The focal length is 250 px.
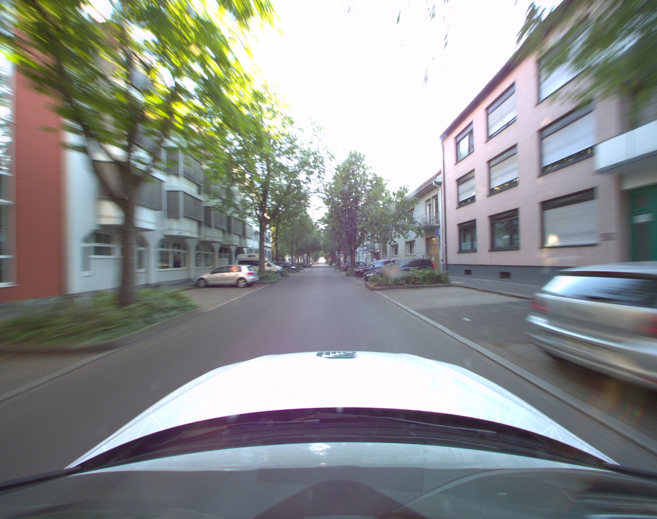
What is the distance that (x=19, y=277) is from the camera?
28.7ft

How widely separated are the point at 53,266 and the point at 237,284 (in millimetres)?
8039

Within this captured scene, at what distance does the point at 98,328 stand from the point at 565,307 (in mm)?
7852

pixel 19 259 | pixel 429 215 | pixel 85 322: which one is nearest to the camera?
pixel 85 322

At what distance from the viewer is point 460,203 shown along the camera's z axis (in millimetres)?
16734

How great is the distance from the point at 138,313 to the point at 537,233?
14.4 m

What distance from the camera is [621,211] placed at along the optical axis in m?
7.74

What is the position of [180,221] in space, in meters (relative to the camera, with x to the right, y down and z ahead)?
(-10.06, -2.37, 16.20)

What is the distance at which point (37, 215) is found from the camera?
30.6 feet

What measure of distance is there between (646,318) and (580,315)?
0.50 meters

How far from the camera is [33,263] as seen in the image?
916 cm

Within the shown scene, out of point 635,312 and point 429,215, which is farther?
point 429,215

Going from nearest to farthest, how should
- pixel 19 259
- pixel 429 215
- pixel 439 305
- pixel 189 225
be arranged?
pixel 439 305 → pixel 19 259 → pixel 189 225 → pixel 429 215

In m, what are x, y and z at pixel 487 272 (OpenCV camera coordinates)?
(8.69, 0.80, 13.83)

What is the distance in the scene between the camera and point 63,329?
4803 mm

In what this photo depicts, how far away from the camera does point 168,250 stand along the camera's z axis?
17.4 metres

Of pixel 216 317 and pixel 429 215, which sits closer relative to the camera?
pixel 216 317

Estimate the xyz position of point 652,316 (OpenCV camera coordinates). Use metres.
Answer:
(3.10, 0.56, 2.38)

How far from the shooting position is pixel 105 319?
5.07m

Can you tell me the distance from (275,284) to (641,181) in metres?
17.7

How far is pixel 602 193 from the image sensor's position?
811cm

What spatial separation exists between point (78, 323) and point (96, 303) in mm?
601

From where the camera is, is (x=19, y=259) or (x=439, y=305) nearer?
(x=439, y=305)
